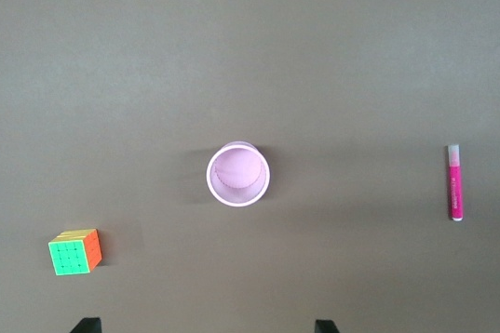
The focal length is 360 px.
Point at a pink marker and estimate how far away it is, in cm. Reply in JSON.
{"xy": [456, 209], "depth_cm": 61.3}
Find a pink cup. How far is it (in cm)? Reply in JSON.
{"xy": [237, 169], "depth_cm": 60.7}
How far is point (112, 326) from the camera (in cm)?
70.2
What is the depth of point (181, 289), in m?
0.676
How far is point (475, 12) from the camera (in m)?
0.540
